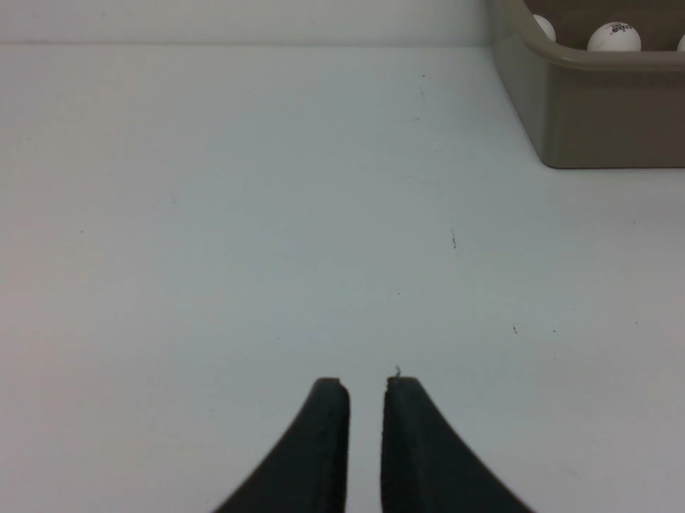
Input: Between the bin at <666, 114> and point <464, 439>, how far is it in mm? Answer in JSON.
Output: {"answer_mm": 238}
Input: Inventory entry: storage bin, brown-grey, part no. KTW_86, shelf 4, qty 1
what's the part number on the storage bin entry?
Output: The part number is KTW_86.
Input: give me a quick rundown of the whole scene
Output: A mostly empty white surface with a few small dark marks fills the view. A brownish-grey bin with white balls in it sits at the top right, partly cut off by the frame. Two dark gripper fingers reach in from the bottom edge.
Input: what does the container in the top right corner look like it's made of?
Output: Smooth plastic, by the look of it
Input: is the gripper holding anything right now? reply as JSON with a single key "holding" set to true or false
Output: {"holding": false}
